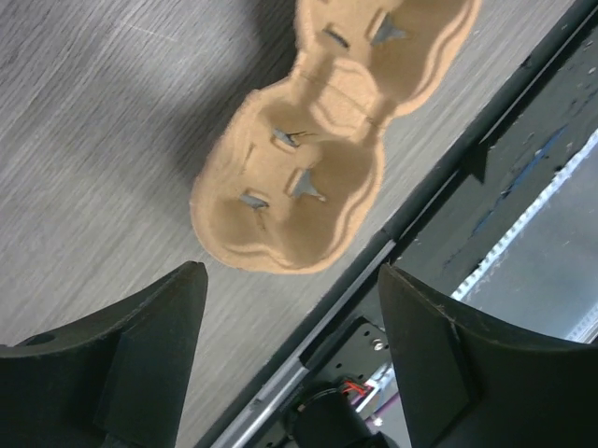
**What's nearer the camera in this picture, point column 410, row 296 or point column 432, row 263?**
point column 410, row 296

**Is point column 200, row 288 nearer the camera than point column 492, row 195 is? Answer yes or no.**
Yes.

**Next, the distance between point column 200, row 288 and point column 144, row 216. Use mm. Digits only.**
96

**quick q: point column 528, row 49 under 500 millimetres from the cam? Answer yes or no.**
Yes.

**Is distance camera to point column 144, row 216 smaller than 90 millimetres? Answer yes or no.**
No.

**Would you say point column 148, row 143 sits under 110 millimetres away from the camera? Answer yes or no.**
No.

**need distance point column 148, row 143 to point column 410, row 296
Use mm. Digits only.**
160

